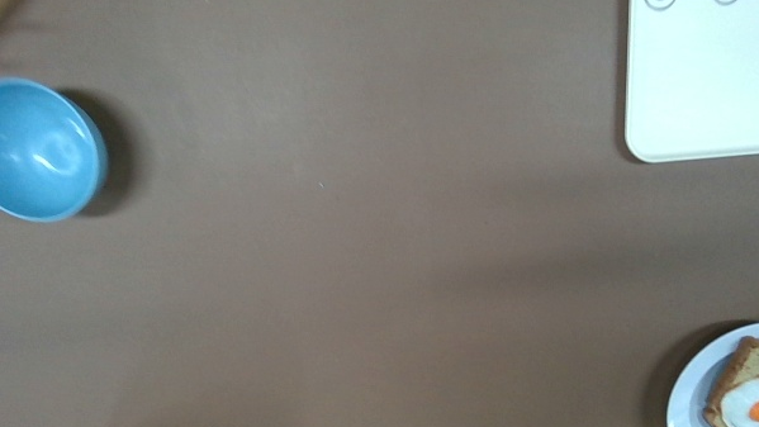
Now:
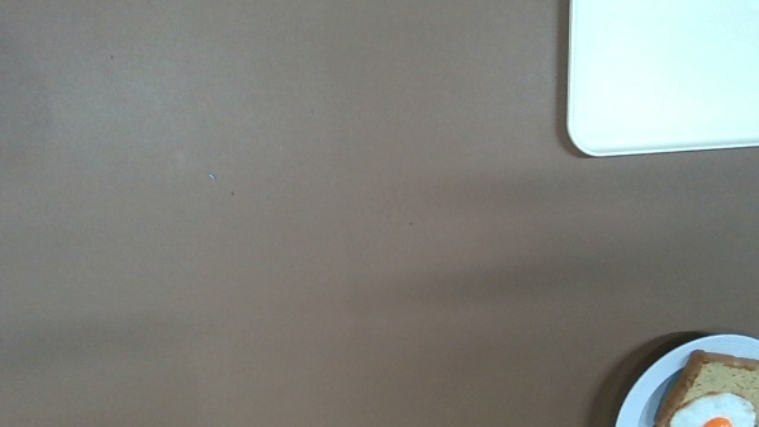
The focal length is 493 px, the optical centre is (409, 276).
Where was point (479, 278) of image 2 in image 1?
[545, 270]
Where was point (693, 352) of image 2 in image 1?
[743, 338]
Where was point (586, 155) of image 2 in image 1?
[641, 161]
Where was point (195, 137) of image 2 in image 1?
[309, 153]
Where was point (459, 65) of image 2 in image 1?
[530, 86]
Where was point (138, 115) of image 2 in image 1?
[265, 136]
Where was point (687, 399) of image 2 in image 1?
[737, 381]
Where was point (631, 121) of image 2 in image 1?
[684, 130]
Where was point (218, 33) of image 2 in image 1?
[330, 67]
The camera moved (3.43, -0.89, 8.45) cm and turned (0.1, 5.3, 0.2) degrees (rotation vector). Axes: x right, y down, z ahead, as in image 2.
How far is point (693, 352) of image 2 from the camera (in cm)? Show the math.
Match in image 1: (743, 338)
Lens distortion: small
Without the rotation = (743, 338) rotated by (-0.1, -5.3, -0.2) degrees = (680, 334)
Parallax in y = 334 - 352 = -18 px
Pixels from centre = 334 - 276 = 58 px
Depth = (focal length * move down - pixels from centre * move ahead) / parallax = (493 * (-0.89) - 58 * 8.45) / (-18) = (-438.77 - 490.1) / (-18) = -928.87 / (-18) = 51.6 cm
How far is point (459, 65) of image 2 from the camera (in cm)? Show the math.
Match in image 1: (530, 86)
Lens distortion: small
Without the rotation = (530, 86) rotated by (-0.1, -5.3, -0.2) degrees = (482, 90)
Parallax in y = 90 - 65 = 25 px
Pixels from centre = 90 - 276 = -186 px
Depth = (focal length * move down - pixels from centre * move ahead) / parallax = (493 * (-0.89) - (-186) * 8.45) / 25 = (-438.77 - (-1571.7)) / 25 = 1132.93 / 25 = 45.3 cm
